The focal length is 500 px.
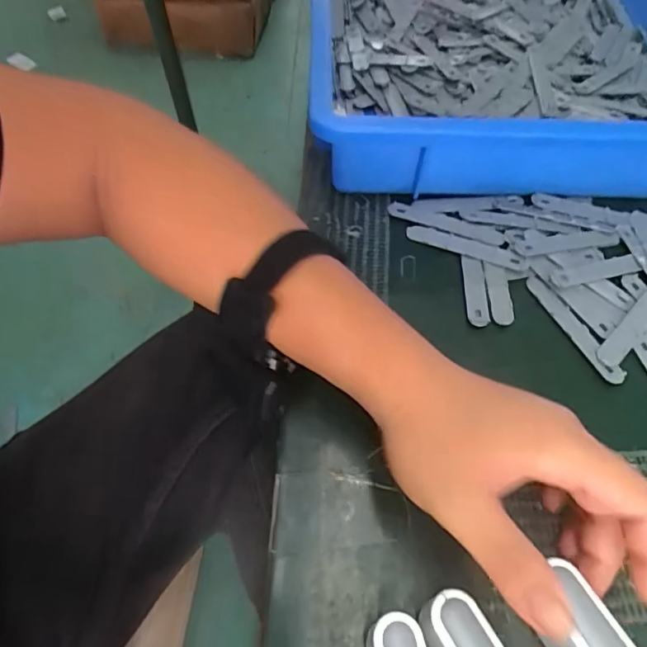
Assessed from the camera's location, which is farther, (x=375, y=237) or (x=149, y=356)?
(x=149, y=356)

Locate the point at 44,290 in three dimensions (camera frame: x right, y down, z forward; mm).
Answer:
(-722, -87, 1291)

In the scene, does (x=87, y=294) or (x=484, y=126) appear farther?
(x=87, y=294)

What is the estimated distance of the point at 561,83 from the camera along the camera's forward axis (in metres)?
0.482

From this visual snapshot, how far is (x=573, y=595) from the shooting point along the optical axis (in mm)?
235

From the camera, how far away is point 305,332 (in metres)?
0.270

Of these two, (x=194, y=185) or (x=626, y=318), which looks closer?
(x=194, y=185)

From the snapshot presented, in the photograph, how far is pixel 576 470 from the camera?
22.5cm

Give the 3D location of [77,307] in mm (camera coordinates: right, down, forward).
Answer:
(-629, -41, 1276)

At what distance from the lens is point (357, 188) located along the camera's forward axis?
1.363 ft

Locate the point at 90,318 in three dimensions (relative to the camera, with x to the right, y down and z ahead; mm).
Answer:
(-620, -12, 1324)

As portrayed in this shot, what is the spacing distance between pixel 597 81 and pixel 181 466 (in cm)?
53.2

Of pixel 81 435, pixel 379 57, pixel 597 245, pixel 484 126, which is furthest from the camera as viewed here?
pixel 379 57

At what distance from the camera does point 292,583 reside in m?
0.273

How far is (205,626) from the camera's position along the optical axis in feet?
3.047

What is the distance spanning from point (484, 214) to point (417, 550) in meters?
0.263

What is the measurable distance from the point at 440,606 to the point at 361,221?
0.921 ft

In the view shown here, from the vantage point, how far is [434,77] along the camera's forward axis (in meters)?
0.477

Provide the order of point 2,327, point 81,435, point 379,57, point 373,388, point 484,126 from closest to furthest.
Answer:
point 373,388 → point 484,126 → point 81,435 → point 379,57 → point 2,327

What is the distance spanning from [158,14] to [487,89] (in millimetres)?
841

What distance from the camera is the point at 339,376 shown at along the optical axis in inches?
10.79

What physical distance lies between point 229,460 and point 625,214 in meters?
0.386

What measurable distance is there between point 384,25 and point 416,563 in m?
0.527
